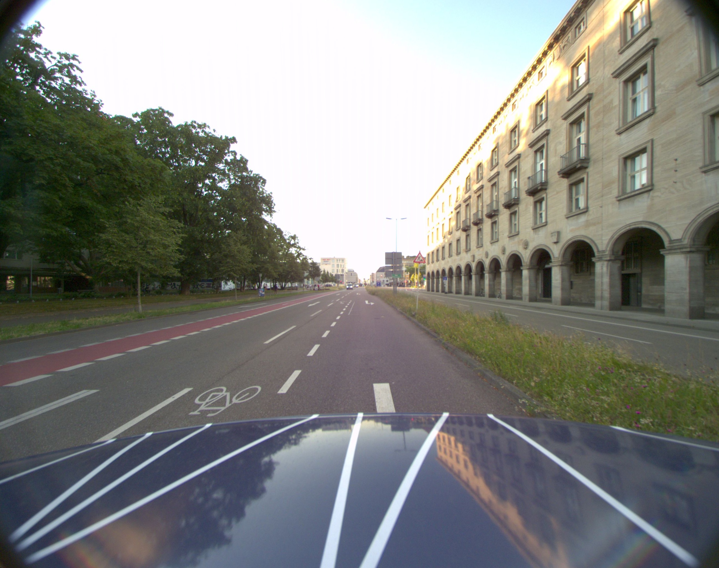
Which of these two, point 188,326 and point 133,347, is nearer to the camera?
point 133,347

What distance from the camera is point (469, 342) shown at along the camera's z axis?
5793mm

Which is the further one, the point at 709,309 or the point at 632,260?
the point at 632,260

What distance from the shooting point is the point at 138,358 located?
6.16m

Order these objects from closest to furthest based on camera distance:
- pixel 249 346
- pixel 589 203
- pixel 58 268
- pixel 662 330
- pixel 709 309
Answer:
pixel 249 346 < pixel 662 330 < pixel 709 309 < pixel 589 203 < pixel 58 268

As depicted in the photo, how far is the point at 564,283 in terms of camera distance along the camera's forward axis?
61.2 ft

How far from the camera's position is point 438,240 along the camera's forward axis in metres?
49.2

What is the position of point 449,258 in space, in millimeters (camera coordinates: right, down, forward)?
(15209, -4785, 43189)

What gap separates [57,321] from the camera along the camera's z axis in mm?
12369

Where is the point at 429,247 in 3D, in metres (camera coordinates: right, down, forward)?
(15.48, -8.94, 57.19)

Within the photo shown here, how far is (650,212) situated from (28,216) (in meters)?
28.3

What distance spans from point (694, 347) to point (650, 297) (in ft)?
40.6

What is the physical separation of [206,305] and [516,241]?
93.7 feet

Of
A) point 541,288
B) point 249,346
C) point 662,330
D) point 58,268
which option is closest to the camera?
point 249,346

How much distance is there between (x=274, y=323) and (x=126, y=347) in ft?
16.5

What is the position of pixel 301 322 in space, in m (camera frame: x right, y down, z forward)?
(-2.69, 1.62, 11.37)

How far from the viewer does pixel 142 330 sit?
34.0 feet

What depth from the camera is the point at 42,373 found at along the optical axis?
5.15 m

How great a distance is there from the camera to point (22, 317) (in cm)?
1232

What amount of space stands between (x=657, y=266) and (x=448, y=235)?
29.4 meters

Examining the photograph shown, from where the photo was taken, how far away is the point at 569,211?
59.0 feet

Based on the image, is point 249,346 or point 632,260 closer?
point 249,346

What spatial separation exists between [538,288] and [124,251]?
29.8 m
